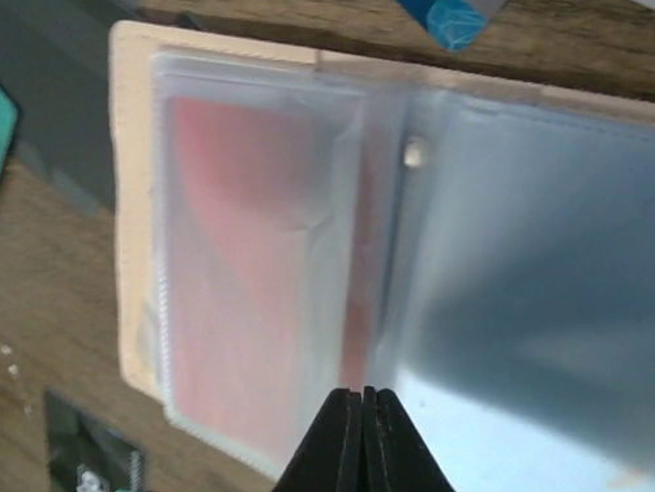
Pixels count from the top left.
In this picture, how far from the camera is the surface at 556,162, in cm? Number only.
8.4
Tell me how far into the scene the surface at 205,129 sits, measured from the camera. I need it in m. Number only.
0.118
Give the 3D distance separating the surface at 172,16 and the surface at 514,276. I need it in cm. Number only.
9.8
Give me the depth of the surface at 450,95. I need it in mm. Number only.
91
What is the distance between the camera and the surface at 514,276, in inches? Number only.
3.7
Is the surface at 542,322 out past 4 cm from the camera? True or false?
True
